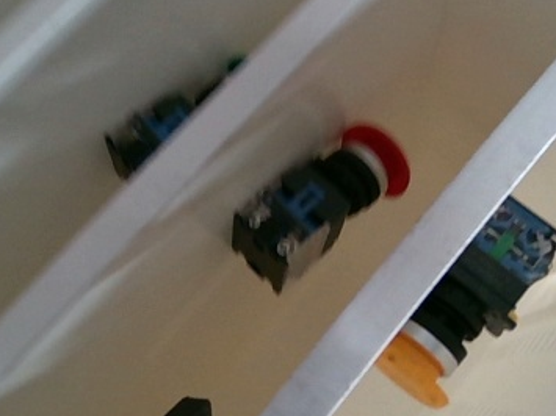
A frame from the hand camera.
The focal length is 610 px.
farther from camera: the point at (82,254) or the point at (82,415)?
The point at (82,415)
What depth does the camera see the point at (406,249) at?
147 mm
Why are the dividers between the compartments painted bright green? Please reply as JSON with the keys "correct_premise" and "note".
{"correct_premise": false, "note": "The dividers are not bright green; they look white or pale grey."}
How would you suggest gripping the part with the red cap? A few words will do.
Grip the dark body, not the cap.
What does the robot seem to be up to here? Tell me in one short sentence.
It seems to be picking or sorting push buttons and switches in a divided bin.
More than 200 mm between the camera and the red-capped button seen at (373,163)? Reply YES or NO.
YES
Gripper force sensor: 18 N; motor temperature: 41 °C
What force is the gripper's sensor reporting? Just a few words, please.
18 N
